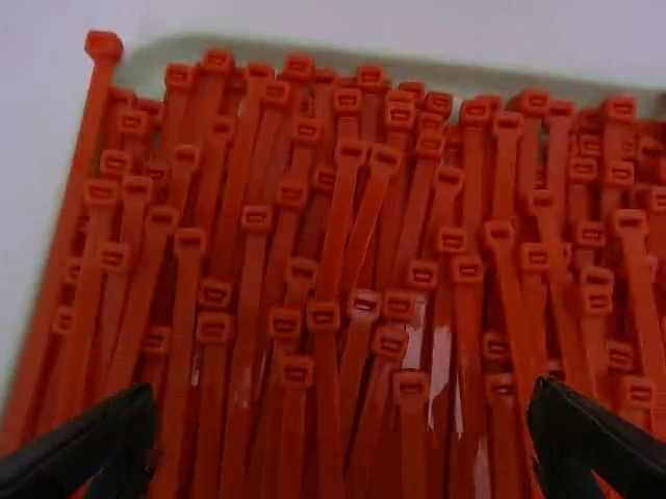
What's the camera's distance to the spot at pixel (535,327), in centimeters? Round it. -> approx. 11 centimeters
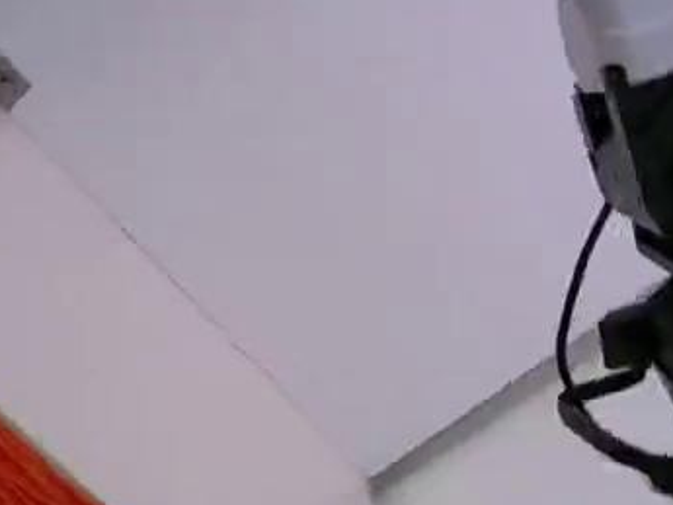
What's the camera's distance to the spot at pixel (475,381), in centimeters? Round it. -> approx. 92 centimeters
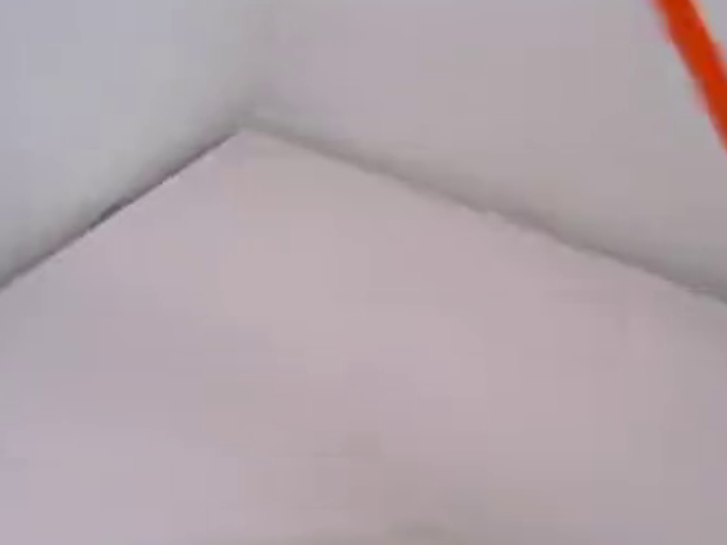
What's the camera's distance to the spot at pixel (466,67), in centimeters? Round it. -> approx. 83 centimeters
